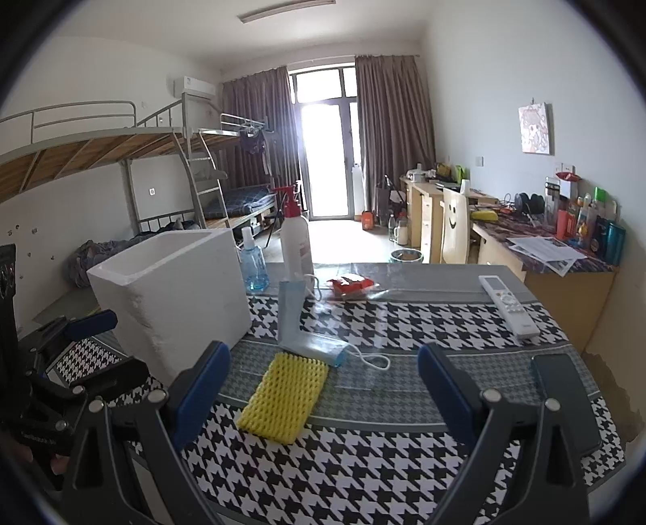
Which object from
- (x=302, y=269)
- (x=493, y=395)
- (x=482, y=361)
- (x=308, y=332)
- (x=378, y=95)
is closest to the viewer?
(x=493, y=395)

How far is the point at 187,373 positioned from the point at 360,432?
0.193 meters

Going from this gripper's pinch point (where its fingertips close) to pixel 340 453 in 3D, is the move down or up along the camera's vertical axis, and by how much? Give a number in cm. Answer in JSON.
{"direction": "down", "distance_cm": 12.9}

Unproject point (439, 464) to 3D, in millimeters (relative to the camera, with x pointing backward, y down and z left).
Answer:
(-156, 172, -105)

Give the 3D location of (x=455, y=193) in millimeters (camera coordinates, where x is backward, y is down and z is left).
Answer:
(-959, -367, -592)

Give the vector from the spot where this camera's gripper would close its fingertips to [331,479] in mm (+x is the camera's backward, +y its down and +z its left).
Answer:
(-32, 142, -6)

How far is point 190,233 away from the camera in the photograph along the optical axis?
33.3cm

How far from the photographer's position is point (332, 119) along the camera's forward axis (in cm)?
339.1

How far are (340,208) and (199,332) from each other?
3.934 meters

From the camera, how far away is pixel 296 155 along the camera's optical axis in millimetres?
3540

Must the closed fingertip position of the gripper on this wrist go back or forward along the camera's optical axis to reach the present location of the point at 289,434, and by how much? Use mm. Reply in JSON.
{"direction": "forward", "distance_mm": 69}

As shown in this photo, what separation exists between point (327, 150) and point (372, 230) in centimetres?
151.2

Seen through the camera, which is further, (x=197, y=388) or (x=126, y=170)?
(x=126, y=170)

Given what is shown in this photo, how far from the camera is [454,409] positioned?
0.225 ft

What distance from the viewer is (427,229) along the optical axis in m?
1.823

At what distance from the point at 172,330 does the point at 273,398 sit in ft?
0.439

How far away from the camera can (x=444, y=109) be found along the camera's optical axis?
2302 mm

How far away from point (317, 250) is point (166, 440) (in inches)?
111.46

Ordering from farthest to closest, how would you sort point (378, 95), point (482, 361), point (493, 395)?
point (378, 95)
point (482, 361)
point (493, 395)

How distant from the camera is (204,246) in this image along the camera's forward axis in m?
0.272

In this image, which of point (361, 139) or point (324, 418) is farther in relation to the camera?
point (361, 139)

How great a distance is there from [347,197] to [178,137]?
2.773m

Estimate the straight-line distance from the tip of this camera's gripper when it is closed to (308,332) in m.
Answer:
0.224

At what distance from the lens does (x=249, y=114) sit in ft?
10.943

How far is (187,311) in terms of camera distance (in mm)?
253

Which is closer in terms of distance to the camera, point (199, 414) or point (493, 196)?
point (199, 414)

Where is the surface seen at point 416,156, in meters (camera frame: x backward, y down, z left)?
(-3.241, -1.781, -1.391)
